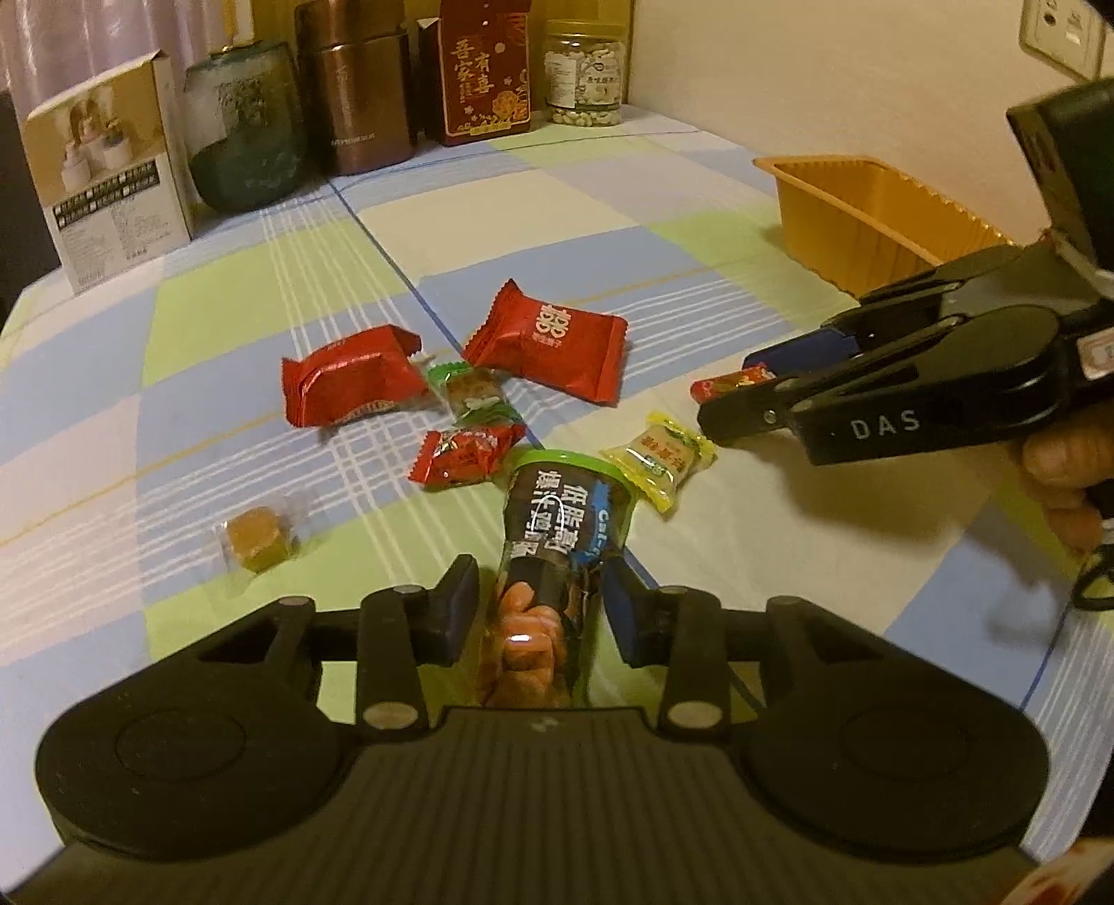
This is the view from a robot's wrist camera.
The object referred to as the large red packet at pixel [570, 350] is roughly 6.3 centimetres long.
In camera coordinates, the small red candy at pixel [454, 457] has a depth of 19.1 centimetres.
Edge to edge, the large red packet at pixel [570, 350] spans 3.4 centimetres.
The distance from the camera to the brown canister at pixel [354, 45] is 35.5 centimetres.
